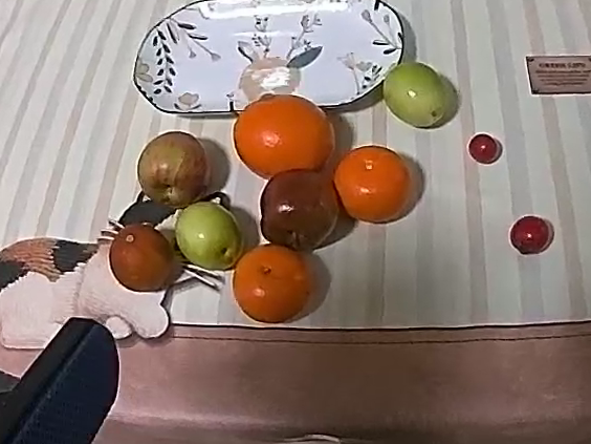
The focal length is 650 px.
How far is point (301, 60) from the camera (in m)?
0.646
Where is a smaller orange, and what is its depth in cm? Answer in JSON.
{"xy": [374, 181], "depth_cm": 51.7}
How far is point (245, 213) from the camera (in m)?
0.560
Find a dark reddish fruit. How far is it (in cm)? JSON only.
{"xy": [531, 233], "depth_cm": 51.2}
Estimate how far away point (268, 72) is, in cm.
64.1
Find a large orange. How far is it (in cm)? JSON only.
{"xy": [281, 133], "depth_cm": 53.2}
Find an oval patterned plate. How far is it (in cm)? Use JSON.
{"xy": [327, 48], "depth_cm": 65.2}
